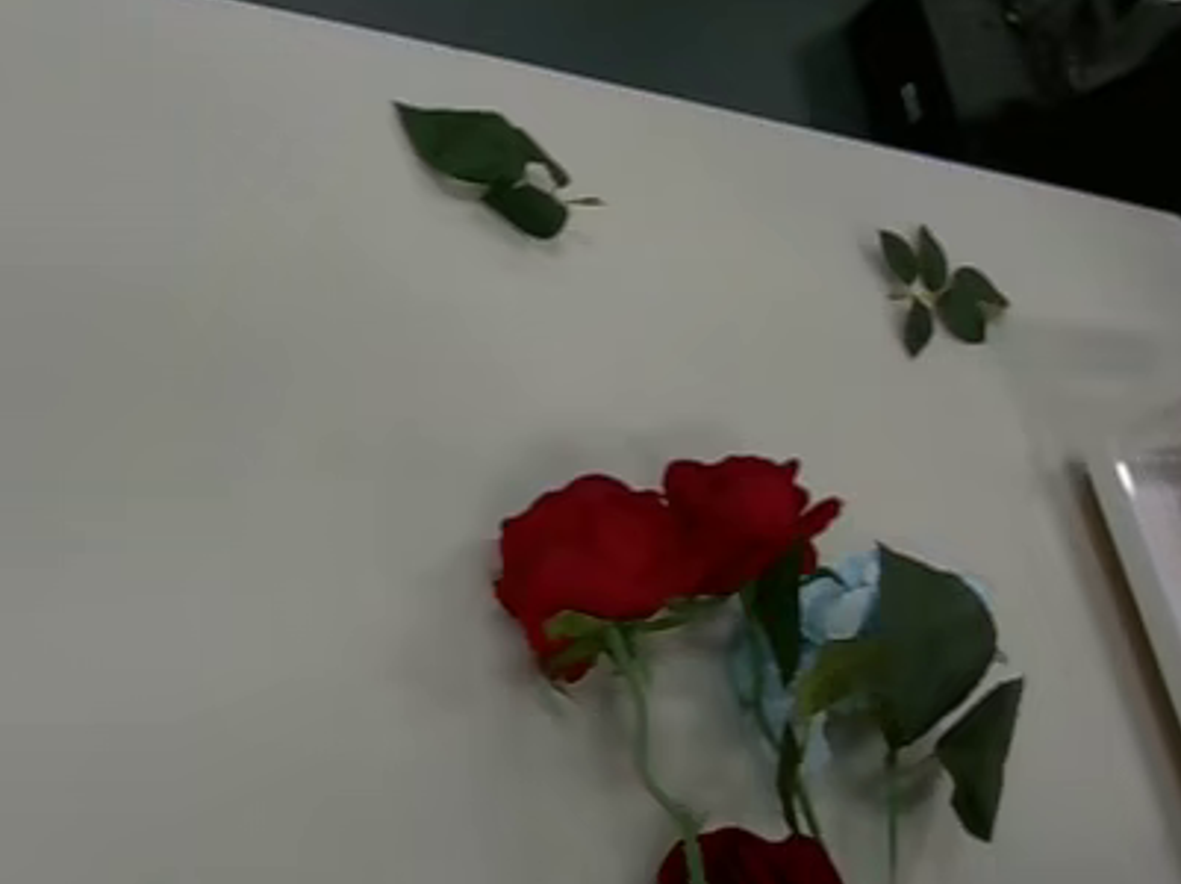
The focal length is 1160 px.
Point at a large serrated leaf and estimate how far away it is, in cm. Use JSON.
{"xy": [976, 752], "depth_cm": 58.1}
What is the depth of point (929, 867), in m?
0.610
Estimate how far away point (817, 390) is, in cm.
70.0
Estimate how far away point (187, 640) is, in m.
0.434
